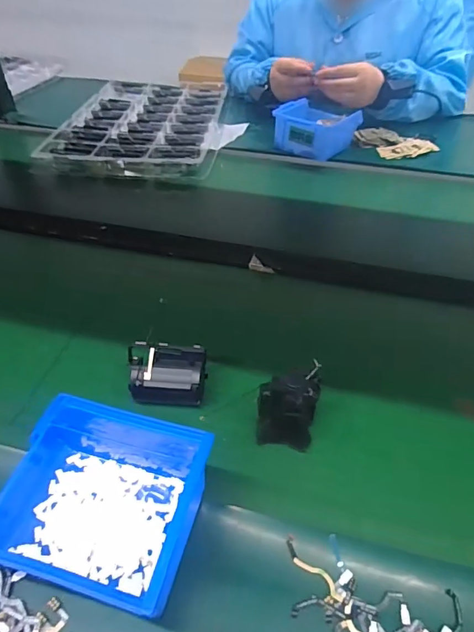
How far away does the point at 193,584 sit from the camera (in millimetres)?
286

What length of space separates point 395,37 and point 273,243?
1.803 ft

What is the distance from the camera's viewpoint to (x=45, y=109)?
100.8 cm

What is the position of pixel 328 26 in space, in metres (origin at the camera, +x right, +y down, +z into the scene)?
(0.202, -0.638, 0.952)

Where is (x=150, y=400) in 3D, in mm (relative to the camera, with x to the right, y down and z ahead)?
(-77, 75, 385)

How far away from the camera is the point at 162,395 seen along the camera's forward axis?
0.385m

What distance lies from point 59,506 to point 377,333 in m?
0.416

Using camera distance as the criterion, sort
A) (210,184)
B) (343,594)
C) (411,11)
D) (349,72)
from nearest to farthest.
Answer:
(343,594) < (210,184) < (349,72) < (411,11)

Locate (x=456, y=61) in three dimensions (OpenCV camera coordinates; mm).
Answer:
(458, -533, 902)

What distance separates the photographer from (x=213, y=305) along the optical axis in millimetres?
560

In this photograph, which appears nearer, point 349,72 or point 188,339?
point 188,339

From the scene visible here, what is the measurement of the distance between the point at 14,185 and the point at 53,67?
1.375ft

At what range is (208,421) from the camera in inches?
15.31

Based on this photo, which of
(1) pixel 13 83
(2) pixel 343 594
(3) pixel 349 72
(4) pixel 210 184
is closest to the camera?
(2) pixel 343 594

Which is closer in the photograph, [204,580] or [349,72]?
[204,580]

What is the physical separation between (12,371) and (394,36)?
986 mm

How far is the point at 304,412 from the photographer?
1.271 ft

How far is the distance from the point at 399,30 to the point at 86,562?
1087mm

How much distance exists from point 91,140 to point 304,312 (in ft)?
1.755

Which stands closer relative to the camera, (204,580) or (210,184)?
(204,580)

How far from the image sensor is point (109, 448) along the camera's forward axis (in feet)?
1.146

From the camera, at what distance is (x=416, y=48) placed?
918 mm

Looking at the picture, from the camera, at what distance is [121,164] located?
2.390ft
